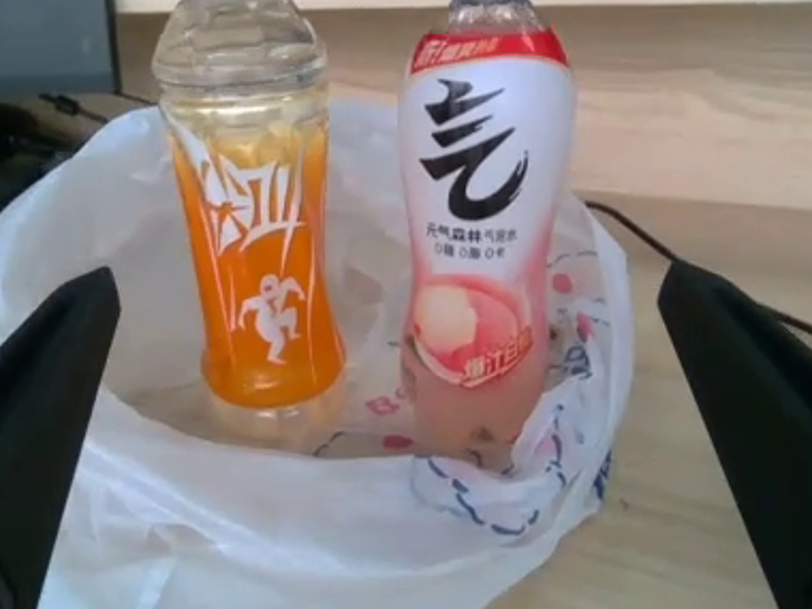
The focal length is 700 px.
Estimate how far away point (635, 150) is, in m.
0.56
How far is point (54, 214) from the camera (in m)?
0.29
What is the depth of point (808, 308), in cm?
41.7
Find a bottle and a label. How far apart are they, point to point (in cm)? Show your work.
Bottle: at (486, 101), depth ≈ 23.6 cm
Label: at (253, 176), depth ≈ 27.0 cm
Difference across the image ≈ 8.5 cm
Depth difference = 27.0 - 23.6 = 3.4 cm
Straight-line distance = sqrt(difference across the image^2 + depth difference^2) = sqrt(8.5^2 + 3.4^2) = 9.2 cm
